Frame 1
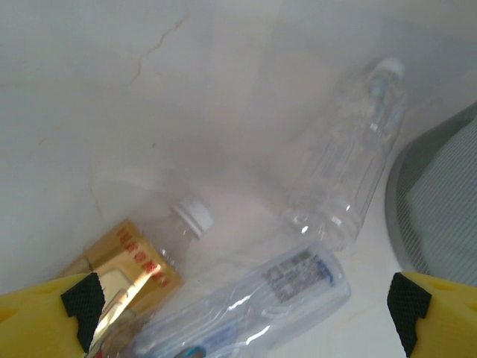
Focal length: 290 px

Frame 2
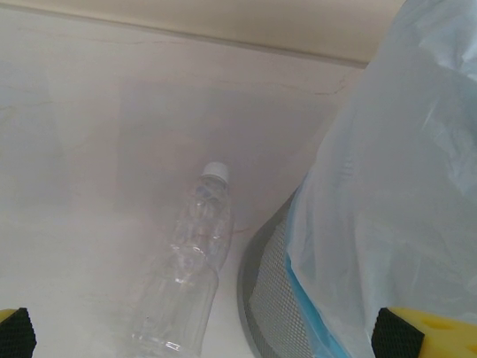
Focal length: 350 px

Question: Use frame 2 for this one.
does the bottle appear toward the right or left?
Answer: left

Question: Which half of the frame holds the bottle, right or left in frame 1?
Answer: right

